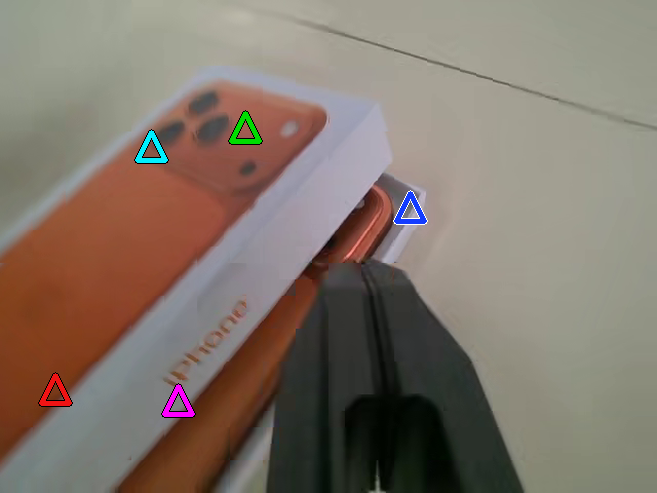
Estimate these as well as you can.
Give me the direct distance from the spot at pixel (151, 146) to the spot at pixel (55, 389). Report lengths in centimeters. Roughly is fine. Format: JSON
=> {"answer_cm": 9}
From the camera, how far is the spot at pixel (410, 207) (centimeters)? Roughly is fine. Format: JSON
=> {"answer_cm": 15}
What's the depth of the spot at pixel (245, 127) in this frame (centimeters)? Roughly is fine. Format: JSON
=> {"answer_cm": 15}
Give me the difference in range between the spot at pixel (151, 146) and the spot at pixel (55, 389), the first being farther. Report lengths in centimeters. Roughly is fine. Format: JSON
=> {"answer_cm": 5}
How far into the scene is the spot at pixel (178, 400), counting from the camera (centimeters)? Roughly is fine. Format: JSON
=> {"answer_cm": 11}
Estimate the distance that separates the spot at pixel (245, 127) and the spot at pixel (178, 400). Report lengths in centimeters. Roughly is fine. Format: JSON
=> {"answer_cm": 9}
